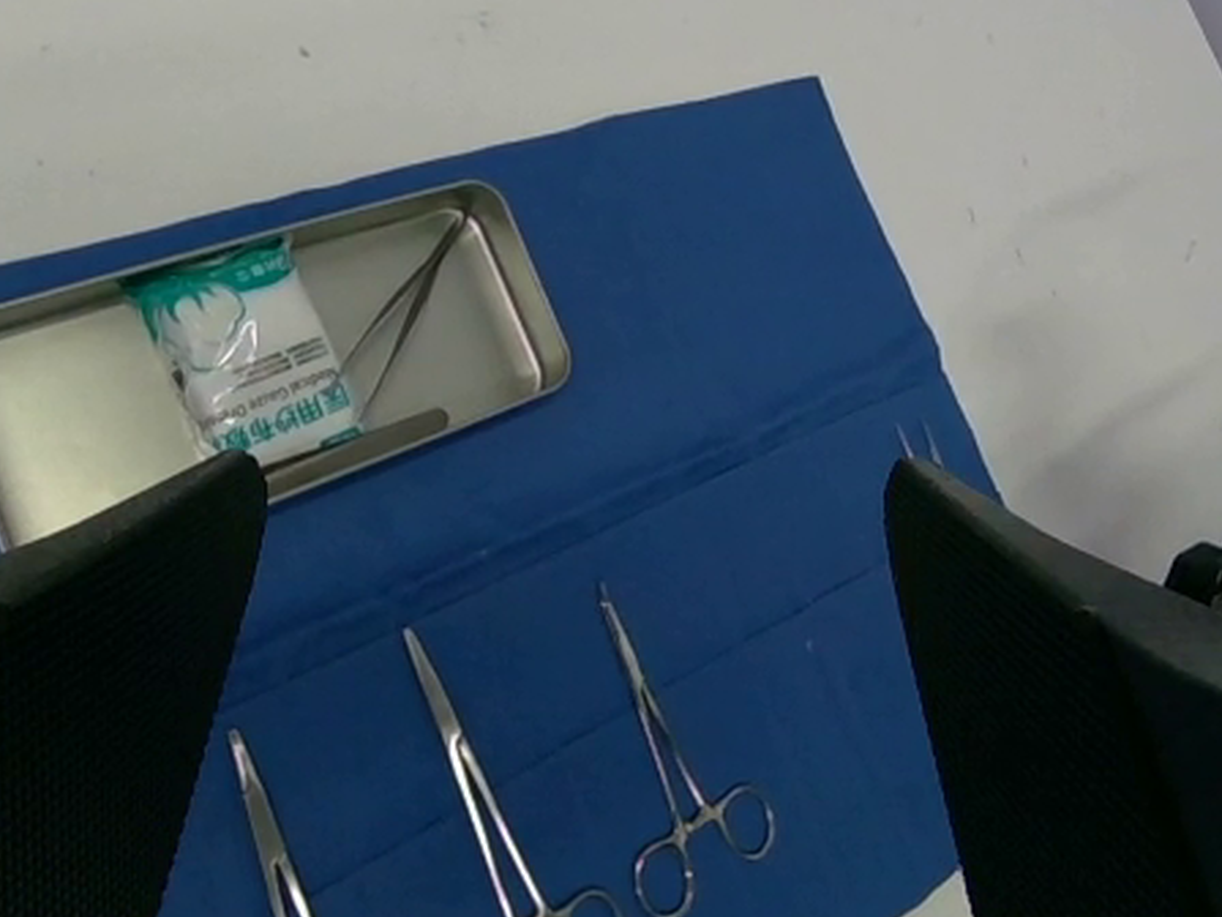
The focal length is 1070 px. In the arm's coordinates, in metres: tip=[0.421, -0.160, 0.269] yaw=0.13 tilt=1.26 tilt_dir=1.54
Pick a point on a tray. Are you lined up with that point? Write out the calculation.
Tray: pixel (66, 416)
Where the gripper would land if lowered vertically: (273, 619)
Offset right in the picture ≈ -0.075 m
Offset up in the picture ≈ 0.061 m
Picture right, in the arm's axes = (cos(yaw), sin(yaw)) = (cos(0.13), sin(0.13)) = (0.992, 0.130)
Picture up, in the arm's axes = (-sin(yaw), cos(yaw)) = (-0.130, 0.992)
Move = offset right * picture right + offset up * picture up = -0.075 * (0.992, 0.130) + 0.061 * (-0.130, 0.992) = (-0.082, 0.051) m
New position = tip + move = (0.421, -0.160) + (-0.082, 0.051) = (0.339, -0.109) m
Distance to move = sqrt((-0.082)^2 + 0.051^2) = 0.097 m
Lined up (within 0.02 m)? 0.097 >= 0.02, so no
